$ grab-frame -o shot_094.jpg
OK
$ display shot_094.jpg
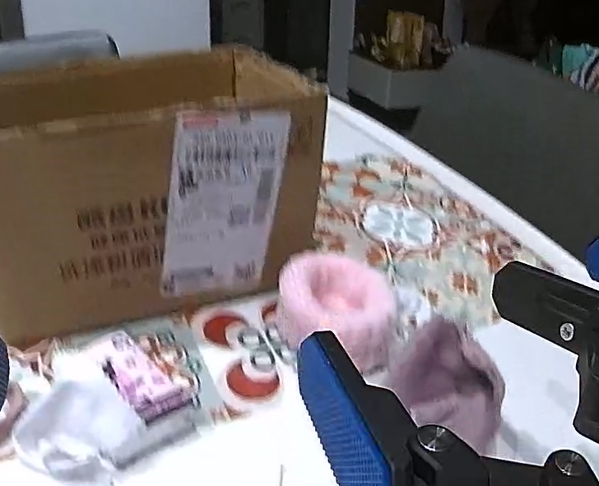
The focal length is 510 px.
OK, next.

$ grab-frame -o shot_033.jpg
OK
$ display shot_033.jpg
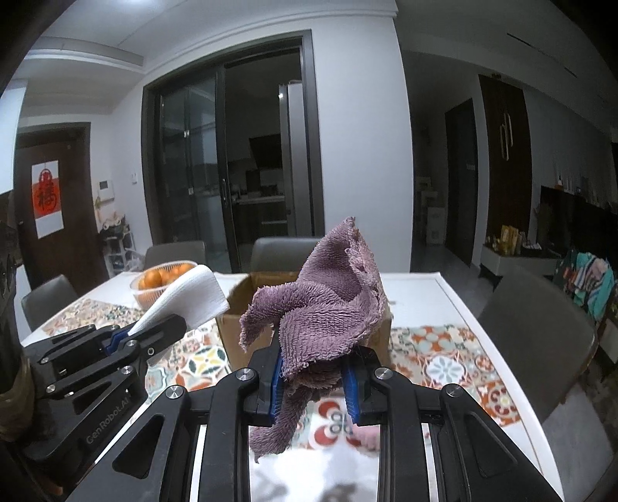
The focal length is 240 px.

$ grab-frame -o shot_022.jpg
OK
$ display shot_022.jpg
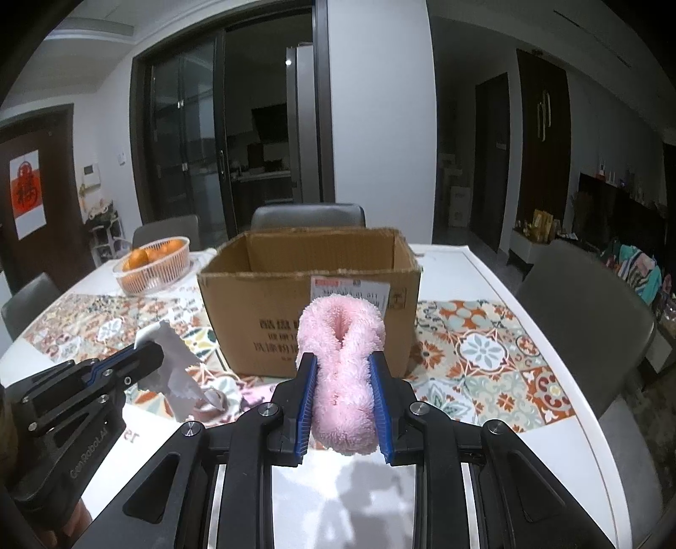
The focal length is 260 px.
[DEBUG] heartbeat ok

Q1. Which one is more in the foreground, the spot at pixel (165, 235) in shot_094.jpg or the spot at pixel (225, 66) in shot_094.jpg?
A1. The spot at pixel (165, 235) in shot_094.jpg

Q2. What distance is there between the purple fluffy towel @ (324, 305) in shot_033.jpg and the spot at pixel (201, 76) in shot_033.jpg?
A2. 214.9 cm

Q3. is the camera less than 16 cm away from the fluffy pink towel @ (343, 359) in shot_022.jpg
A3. Yep

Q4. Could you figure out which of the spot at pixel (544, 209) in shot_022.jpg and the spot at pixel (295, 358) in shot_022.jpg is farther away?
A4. The spot at pixel (544, 209) in shot_022.jpg

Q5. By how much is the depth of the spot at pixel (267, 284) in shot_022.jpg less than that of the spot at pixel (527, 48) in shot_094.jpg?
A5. 275.7 cm

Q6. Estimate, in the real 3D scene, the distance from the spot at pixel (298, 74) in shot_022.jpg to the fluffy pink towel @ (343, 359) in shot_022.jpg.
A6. 180.2 cm

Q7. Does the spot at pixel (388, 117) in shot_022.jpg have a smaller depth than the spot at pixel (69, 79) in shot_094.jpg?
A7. Nope

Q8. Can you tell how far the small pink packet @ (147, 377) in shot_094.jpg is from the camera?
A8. 26.1 cm

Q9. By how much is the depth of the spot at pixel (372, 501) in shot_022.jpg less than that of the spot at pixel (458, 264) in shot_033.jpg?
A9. 239.7 cm

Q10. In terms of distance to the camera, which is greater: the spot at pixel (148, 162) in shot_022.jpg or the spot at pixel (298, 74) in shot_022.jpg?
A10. The spot at pixel (148, 162) in shot_022.jpg

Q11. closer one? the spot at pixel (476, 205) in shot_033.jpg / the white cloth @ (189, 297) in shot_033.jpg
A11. The white cloth @ (189, 297) in shot_033.jpg

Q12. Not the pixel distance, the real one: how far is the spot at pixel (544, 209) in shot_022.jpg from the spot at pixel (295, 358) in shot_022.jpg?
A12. 276.8 cm

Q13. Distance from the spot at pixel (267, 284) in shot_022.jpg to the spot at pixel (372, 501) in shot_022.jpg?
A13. 22.7 cm

